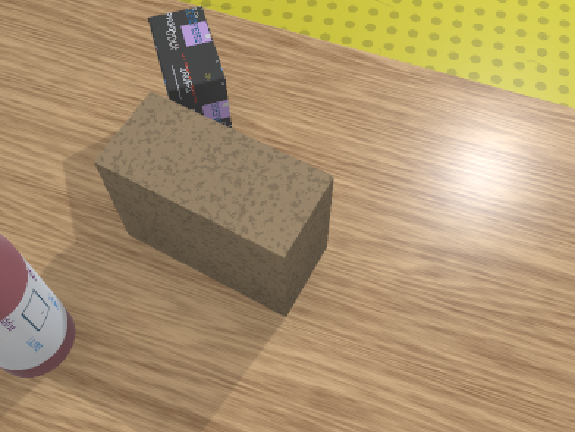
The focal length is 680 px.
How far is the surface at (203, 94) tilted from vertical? 0°
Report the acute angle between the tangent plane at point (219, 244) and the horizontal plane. 90°
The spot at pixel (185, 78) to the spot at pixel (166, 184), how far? 67 mm
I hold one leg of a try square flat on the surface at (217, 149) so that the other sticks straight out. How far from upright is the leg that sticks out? 0°
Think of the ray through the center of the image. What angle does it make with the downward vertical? 28°
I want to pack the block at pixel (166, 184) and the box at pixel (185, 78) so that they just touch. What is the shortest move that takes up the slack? 5 mm
